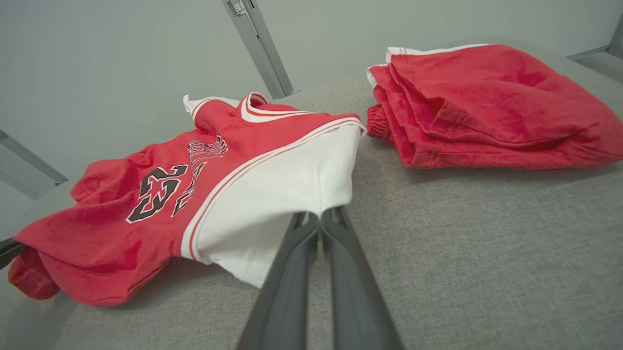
Need depth of the spot at pixel x=463, y=20 from the camera. Tell me briefly. From the viewpoint of this photo, the spot at pixel x=463, y=20 is 57.3 cm away.
I'd like the distance from the camera to the spot at pixel x=397, y=117. Tell me briefly. The z-distance from the camera to the spot at pixel x=397, y=117 is 18.2 cm.
What is the distance between the camera and the spot at pixel x=464, y=99? Tell me briefly. The z-distance from the camera to the spot at pixel x=464, y=99 is 18.0 cm.
